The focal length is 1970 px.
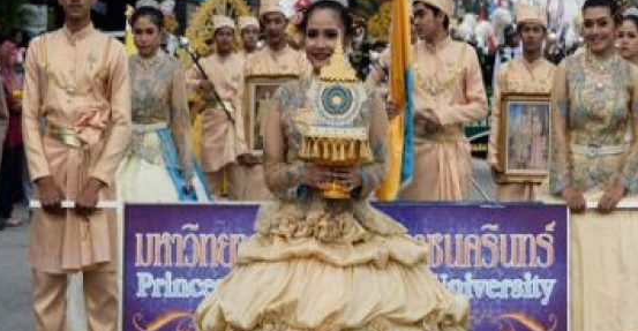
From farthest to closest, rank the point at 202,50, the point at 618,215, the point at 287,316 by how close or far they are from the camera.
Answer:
the point at 202,50 > the point at 618,215 > the point at 287,316

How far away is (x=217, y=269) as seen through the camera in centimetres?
911

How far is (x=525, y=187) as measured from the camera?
460 inches

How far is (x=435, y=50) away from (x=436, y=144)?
1.74 feet

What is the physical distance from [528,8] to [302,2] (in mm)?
4510

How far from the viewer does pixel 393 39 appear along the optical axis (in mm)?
8641

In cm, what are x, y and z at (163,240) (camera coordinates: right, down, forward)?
(-72, 35, 912)

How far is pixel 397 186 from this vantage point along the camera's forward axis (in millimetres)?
8993

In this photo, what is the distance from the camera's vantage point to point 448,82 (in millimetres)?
10693

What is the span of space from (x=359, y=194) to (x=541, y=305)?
224 cm

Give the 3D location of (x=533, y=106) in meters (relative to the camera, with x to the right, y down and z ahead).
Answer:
(1.26, -0.35, 11.53)

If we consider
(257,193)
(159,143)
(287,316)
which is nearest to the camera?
(287,316)

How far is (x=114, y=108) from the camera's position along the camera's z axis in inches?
348

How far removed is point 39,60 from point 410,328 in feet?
9.71

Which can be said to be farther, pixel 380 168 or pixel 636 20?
pixel 636 20

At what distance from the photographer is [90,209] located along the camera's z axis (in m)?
8.67

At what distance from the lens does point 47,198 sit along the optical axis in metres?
8.59

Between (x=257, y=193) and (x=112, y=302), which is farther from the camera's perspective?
(x=257, y=193)

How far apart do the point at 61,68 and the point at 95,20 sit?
93.3 feet

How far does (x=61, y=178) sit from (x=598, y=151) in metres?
2.40

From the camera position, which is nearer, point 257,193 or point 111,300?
point 111,300

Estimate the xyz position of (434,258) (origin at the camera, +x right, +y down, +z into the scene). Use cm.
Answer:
(51, 42, 874)

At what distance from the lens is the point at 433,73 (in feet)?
35.2
